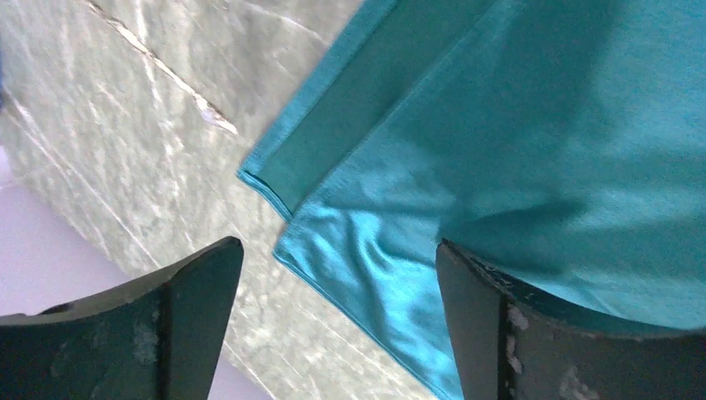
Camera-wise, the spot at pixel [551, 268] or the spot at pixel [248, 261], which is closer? the spot at pixel [551, 268]
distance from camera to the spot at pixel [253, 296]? approx. 271 millimetres
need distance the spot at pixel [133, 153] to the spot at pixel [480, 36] approx. 229 millimetres
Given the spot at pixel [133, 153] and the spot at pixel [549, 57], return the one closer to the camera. the spot at pixel [549, 57]
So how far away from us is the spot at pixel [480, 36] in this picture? approx. 111 millimetres
